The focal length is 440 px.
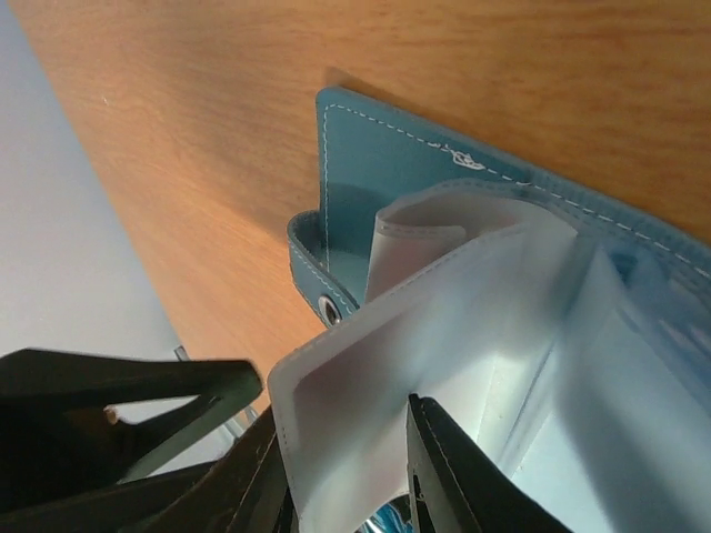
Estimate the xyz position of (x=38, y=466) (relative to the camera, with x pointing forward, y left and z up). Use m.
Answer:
(0.145, 0.106, -0.068)

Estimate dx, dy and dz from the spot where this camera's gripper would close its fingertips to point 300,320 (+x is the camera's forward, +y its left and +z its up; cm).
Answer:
(11.3, 2.5, 0.7)

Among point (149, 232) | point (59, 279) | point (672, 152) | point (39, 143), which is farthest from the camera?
point (59, 279)

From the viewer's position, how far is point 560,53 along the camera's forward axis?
66 millimetres

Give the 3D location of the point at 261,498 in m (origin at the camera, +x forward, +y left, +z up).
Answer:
(0.063, 0.013, -0.034)

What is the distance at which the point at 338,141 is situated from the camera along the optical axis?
0.376ft

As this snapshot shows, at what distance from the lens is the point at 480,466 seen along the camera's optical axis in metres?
0.063

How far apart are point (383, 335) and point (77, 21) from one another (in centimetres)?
28.9

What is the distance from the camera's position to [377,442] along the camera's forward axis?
0.094 m

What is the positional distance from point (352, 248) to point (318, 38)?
5.5 centimetres

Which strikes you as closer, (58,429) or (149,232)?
(58,429)

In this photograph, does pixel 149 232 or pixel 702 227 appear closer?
pixel 702 227

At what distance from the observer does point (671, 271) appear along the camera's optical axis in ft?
0.218

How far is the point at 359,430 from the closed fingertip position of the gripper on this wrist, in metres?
0.010

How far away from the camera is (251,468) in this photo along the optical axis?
0.063 meters

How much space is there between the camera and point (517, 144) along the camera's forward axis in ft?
0.261

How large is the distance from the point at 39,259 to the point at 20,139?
14.6 centimetres

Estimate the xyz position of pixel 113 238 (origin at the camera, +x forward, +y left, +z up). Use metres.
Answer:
(0.589, 0.324, 0.034)

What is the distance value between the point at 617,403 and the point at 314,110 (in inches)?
3.90

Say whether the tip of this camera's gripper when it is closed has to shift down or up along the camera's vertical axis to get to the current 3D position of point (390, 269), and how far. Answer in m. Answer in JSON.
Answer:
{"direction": "up", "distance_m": 0.033}

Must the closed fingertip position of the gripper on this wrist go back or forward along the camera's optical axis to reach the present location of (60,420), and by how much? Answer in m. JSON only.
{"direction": "forward", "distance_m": 0.049}

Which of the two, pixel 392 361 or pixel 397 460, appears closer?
pixel 392 361

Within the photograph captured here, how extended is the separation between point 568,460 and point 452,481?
0.175 ft

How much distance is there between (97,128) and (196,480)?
340 millimetres

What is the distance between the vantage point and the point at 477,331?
0.294ft

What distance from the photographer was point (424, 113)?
0.092 m

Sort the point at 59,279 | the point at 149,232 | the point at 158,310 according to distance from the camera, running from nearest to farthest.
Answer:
1. the point at 149,232
2. the point at 59,279
3. the point at 158,310
